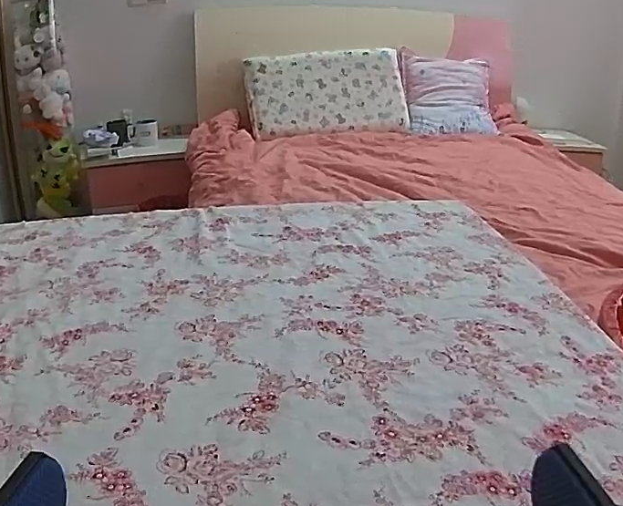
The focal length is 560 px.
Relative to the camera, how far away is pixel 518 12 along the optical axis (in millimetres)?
2625

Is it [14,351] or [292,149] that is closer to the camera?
[14,351]

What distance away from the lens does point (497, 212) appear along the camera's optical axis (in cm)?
157.0

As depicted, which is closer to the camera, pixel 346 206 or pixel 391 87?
pixel 346 206

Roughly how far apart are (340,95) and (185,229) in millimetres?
1817

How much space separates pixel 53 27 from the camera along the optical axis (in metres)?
2.066

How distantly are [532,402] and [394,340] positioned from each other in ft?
0.390

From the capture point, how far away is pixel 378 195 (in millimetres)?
1643

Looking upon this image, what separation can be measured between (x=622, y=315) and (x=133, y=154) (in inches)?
79.79

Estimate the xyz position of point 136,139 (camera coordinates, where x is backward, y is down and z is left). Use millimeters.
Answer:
(-2333, -499, 755)

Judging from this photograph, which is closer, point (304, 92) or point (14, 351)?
point (14, 351)

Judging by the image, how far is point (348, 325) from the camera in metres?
0.447

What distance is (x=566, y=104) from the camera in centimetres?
288.5

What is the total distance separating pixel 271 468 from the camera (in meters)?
0.300

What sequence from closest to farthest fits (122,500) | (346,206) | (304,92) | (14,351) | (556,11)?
(122,500), (14,351), (346,206), (304,92), (556,11)

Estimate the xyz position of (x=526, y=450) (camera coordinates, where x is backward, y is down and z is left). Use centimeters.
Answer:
(-31.1, 11.9, -13.2)

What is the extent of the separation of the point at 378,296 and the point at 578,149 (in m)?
2.469

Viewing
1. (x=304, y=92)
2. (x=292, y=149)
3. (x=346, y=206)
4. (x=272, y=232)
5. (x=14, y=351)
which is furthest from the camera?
(x=304, y=92)

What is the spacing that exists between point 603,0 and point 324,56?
1754mm

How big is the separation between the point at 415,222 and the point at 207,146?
155.4 cm

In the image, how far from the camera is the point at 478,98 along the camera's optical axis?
2.507 metres

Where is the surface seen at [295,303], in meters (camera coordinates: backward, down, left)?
(-0.478, 0.042, 0.013)

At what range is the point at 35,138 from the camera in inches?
89.33
